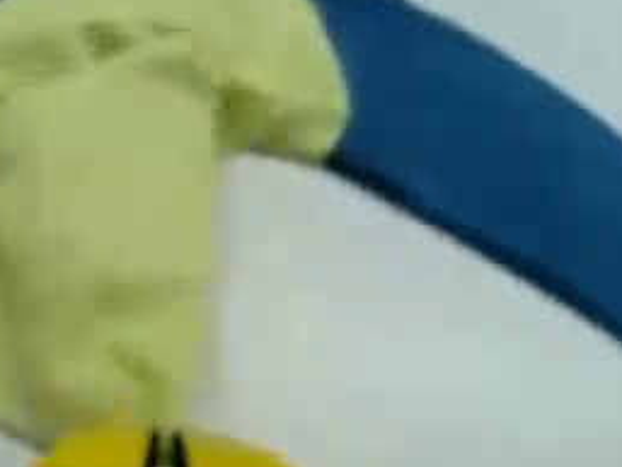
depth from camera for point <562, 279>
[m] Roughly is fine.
about 0.19 m
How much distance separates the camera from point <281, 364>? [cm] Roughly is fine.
about 16 cm
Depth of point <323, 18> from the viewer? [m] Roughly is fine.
about 0.27 m
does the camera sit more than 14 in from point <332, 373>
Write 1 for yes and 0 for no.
0
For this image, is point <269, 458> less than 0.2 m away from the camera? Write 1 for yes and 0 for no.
1
